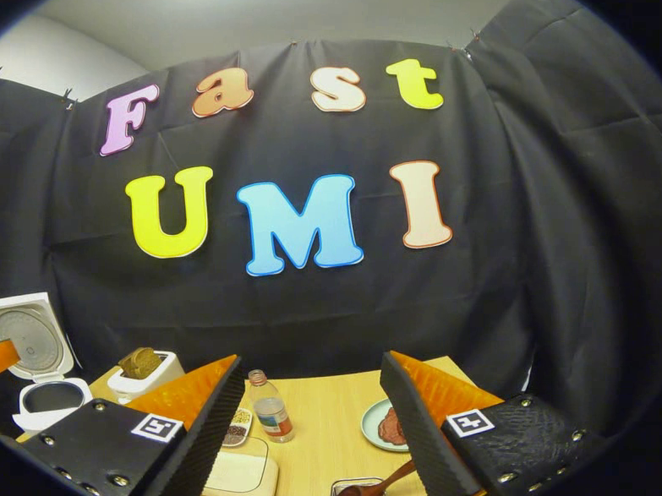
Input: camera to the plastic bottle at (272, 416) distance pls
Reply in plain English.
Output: About 16.0 inches.
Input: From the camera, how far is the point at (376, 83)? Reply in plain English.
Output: The camera is 33.1 inches from the point at (376, 83).
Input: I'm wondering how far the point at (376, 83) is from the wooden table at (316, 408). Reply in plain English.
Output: I'd say 47.1 inches.
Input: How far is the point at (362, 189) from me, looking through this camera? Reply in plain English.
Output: Maybe 32.0 inches.
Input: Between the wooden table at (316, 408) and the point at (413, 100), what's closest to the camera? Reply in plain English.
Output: The closer one is the wooden table at (316, 408).
